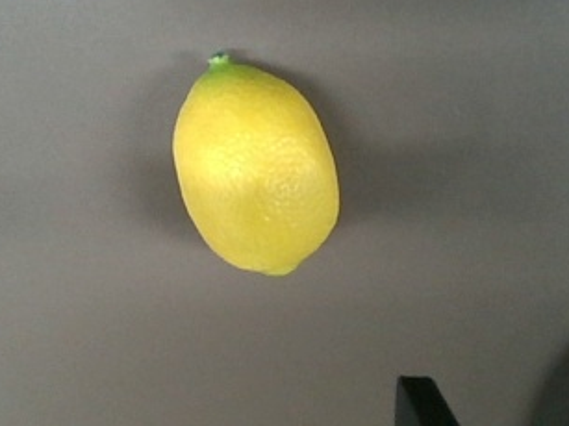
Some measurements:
estimated width of the lemon:
7 cm
depth of the lemon:
27 cm
